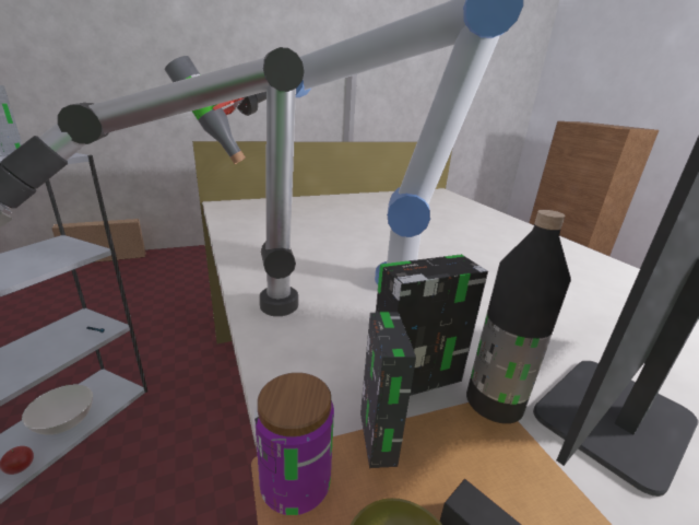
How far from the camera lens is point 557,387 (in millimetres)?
609

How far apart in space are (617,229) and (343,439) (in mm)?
2525

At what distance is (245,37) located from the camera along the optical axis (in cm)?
232.8

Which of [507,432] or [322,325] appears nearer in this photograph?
[507,432]

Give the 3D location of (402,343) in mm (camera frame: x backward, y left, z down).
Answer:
(-415, -60, 92)

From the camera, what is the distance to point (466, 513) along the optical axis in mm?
384

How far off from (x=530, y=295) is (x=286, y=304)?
1.527 feet

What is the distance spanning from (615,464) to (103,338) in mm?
1414

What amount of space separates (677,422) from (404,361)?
0.482m

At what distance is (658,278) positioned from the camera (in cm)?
29.8

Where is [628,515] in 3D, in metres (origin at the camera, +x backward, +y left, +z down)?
(-0.435, -0.330, 0.299)

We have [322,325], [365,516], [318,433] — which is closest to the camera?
[318,433]

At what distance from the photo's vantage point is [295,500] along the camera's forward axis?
0.396 metres

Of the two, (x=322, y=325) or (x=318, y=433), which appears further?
(x=322, y=325)

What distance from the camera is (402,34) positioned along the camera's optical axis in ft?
2.401

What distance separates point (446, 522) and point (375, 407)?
13.9 centimetres

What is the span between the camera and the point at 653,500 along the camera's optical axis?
45.4 cm

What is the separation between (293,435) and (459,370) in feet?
1.122

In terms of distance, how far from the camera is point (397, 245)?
859mm

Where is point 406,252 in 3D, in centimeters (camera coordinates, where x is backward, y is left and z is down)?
(-85.8, -13.4, -2.4)

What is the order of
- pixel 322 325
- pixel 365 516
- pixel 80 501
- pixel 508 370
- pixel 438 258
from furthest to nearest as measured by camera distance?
pixel 80 501 > pixel 322 325 > pixel 438 258 > pixel 508 370 > pixel 365 516

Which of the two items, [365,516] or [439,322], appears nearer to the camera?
[365,516]

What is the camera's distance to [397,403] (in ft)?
1.390
